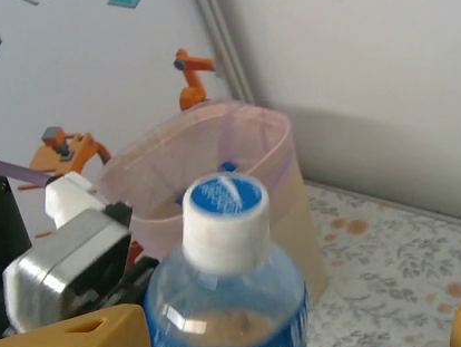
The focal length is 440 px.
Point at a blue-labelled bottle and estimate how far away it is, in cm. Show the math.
Pixel: (225, 300)
Endpoints: (145, 304), (306, 304)
Apparent span = 306 − 145 = 161 px
Actual span ≈ 6.0 cm
Distance = focal length × actual span ÷ apparent span = 440 × 6.0 ÷ 161 = 16.4 cm
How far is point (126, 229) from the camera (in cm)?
20.3
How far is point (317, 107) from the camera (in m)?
0.906
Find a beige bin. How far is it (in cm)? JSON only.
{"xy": [211, 134], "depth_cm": 73.7}
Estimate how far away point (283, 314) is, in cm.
15.9
